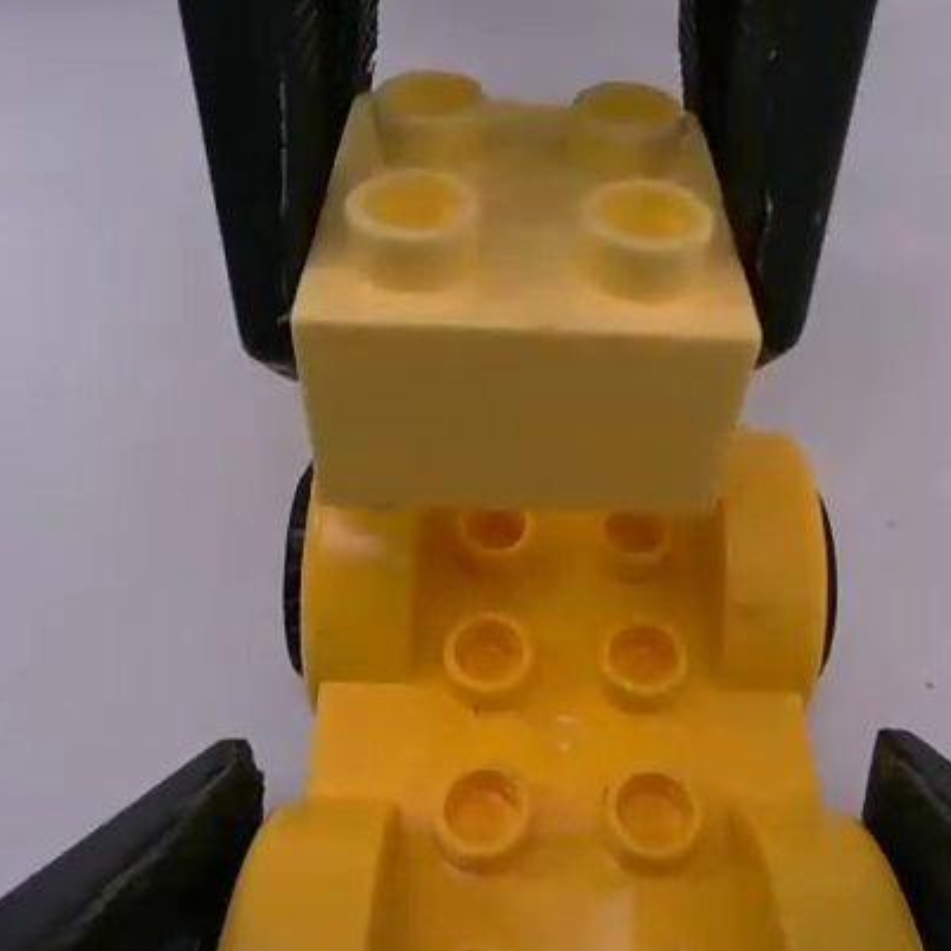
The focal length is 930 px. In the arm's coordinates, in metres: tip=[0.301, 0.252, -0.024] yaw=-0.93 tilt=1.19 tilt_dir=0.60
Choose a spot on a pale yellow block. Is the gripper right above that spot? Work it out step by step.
Pale yellow block: pixel (522, 413)
Spot straight below the gripper: (567, 788)
Error right in the image ≈ -0.006 m
Error up in the image ≈ 0.015 m
Image right, in the arm's axes = (cos(yaw), sin(yaw)) = (cos(-0.93), sin(-0.93)) = (0.598, -0.802)
Image up, in the arm's axes = (-sin(yaw), cos(yaw)) = (0.802, 0.598)
Move = error right × image right + error up × image up = -0.006 × (0.598, -0.802) + 0.015 × (0.802, 0.598) = (0.008, 0.014) m
Target = tip + move = (0.301, 0.252) + (0.008, 0.014) = (0.309, 0.266) m
Distance to move = √(0.008² + 0.014²) = 0.016 m
Lined up (within 0.02 m)? 0.016 < 0.02, so yes
